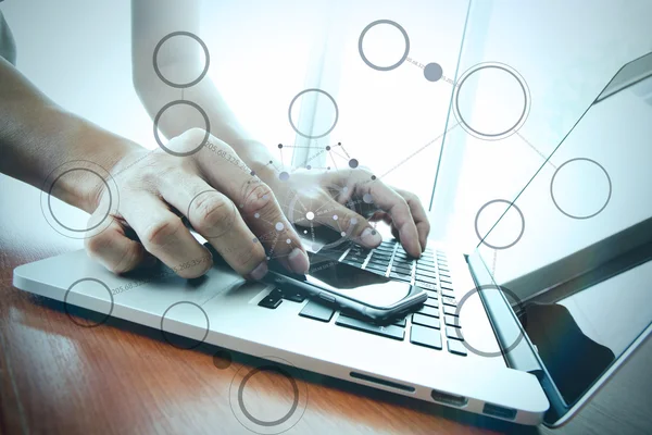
- depth of the smartphone located at (352, 288)
In m, please. Use a full sentence.
- The smartphone located at (352, 288) appears at a camera distance of 0.202 meters.
